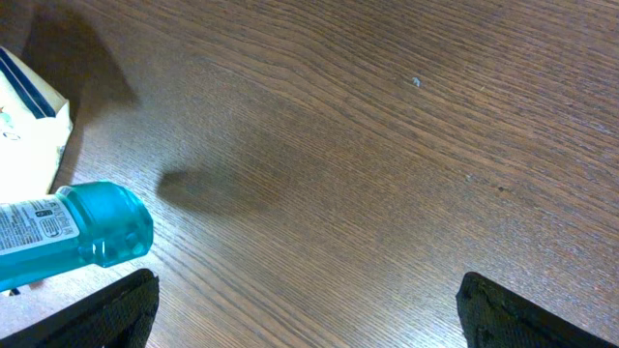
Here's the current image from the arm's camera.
Is the white label situated farther than 300 mm from the tips of the gripper's fingers, straight-line?
No.
Can you tell if your hand is to the left of the mouthwash bottle?
No.
